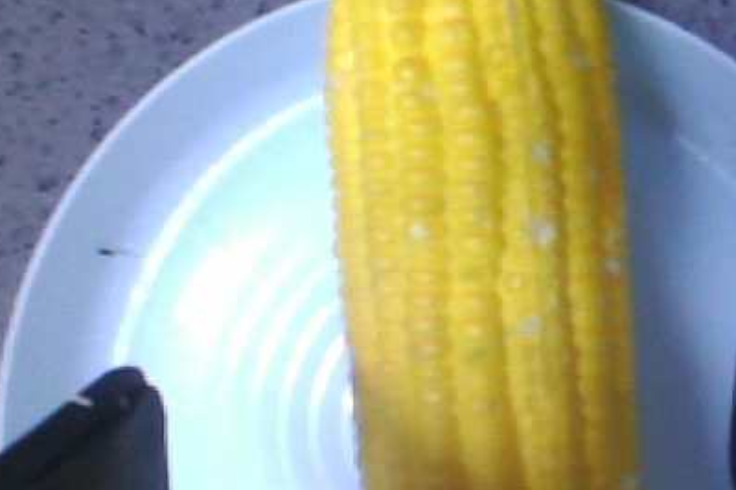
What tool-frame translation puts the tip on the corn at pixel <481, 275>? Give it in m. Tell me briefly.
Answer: I'd say 0.004 meters right, 0.007 meters up and 0.029 meters forward.
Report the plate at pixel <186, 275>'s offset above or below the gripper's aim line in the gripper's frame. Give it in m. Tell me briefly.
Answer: Move the gripper 0.021 meters down.
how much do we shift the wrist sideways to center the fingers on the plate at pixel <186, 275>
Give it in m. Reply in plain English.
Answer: 0.060 meters left to line up with the plate at pixel <186, 275>.
